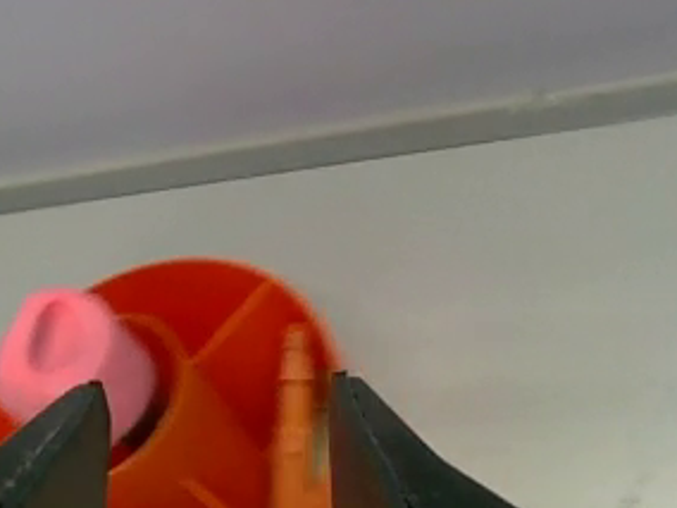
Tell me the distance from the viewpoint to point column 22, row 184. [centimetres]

59.8 centimetres

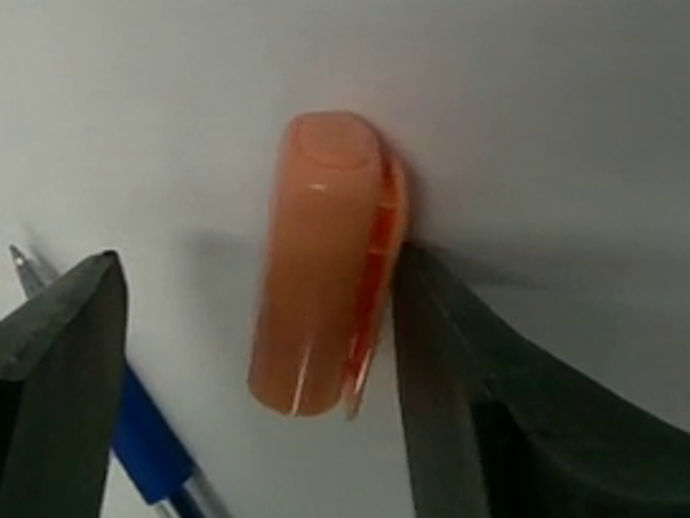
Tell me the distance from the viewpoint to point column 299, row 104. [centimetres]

15.3 centimetres

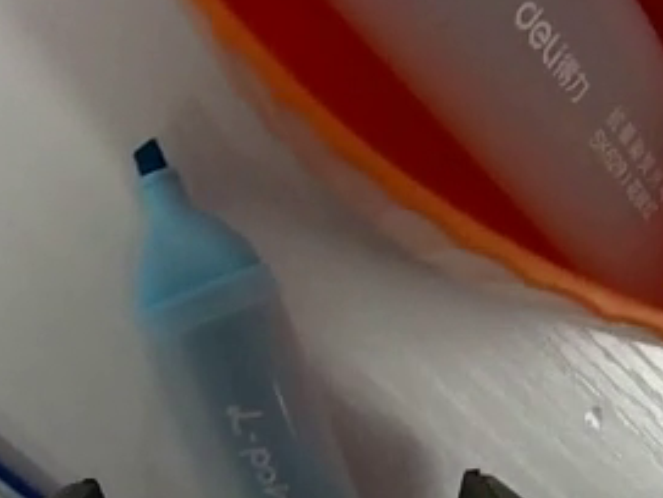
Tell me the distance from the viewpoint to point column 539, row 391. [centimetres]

16.3 centimetres

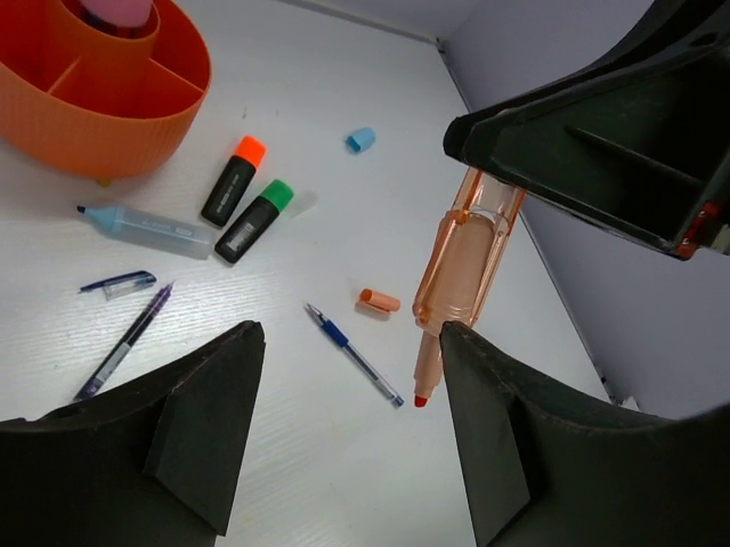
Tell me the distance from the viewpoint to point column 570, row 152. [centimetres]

14.8 centimetres

